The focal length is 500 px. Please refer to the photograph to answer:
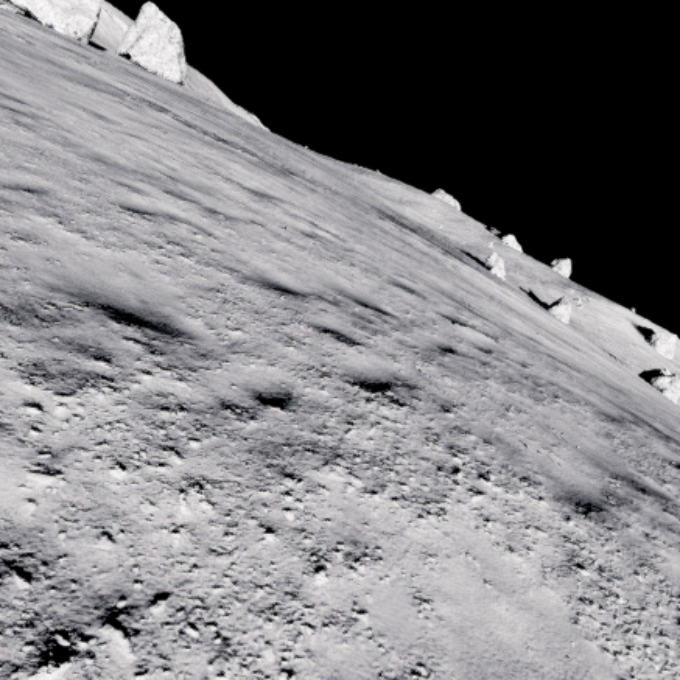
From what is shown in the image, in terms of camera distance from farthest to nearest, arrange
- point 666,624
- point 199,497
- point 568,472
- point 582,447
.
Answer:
point 582,447 → point 568,472 → point 666,624 → point 199,497

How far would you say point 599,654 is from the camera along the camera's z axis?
3.18 metres

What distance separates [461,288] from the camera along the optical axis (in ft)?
44.6

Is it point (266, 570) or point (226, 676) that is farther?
point (266, 570)

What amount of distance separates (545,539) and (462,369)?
3.23 metres

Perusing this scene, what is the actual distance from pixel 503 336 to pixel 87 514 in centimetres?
905

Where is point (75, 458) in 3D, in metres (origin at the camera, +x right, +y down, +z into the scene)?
(-1.45, 0.65, 2.59)

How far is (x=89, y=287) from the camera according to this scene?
4261 millimetres

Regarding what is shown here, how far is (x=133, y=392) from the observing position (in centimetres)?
326

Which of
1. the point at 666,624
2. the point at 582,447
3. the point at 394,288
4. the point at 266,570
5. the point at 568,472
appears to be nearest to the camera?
the point at 266,570

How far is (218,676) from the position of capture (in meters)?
2.00

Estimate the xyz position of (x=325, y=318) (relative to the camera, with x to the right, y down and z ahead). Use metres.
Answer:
(-0.20, -0.27, 6.27)

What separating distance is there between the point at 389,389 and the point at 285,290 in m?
2.22

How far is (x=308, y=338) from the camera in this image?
5.38 meters

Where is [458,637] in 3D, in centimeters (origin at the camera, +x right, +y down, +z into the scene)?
(63, 162, 276)

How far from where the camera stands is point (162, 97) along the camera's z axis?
19259 millimetres

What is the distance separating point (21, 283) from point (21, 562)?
260 centimetres

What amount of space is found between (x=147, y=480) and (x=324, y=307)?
424 cm

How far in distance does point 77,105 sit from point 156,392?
34.9 feet

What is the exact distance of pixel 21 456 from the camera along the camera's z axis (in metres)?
2.44

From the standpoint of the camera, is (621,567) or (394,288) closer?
(621,567)

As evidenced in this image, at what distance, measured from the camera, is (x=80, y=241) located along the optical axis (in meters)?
4.98

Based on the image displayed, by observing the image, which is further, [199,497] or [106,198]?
[106,198]
